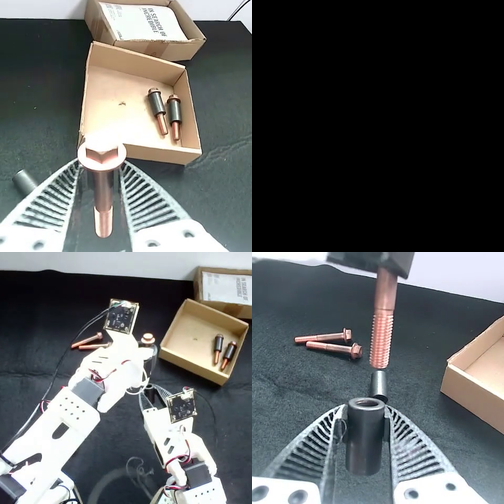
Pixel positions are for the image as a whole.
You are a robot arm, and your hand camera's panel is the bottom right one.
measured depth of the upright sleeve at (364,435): 11.9 cm
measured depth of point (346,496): 19.6 cm
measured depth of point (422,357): 31.6 cm
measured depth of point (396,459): 9.4 cm
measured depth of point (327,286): 45.6 cm
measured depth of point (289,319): 37.8 cm
